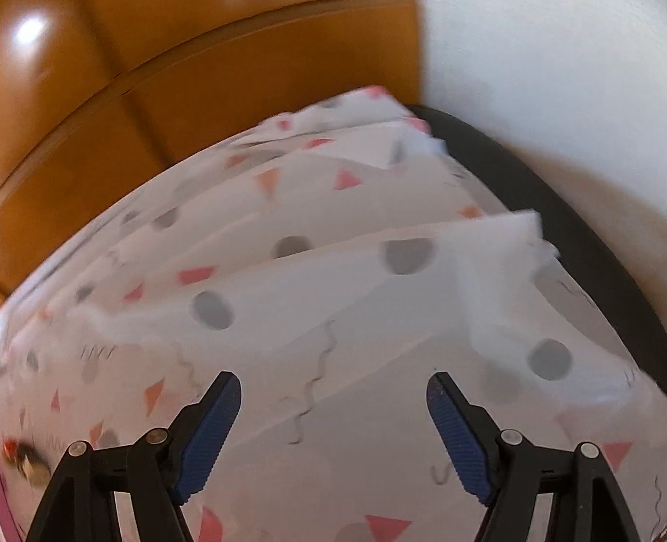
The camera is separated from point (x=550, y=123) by 238 millimetres.
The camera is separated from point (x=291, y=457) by 159 millimetres.
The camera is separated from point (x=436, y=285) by 170 millimetres.
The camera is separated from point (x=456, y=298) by 168 millimetres.
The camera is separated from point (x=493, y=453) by 61 millimetres.
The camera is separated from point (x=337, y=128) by 283 millimetres.
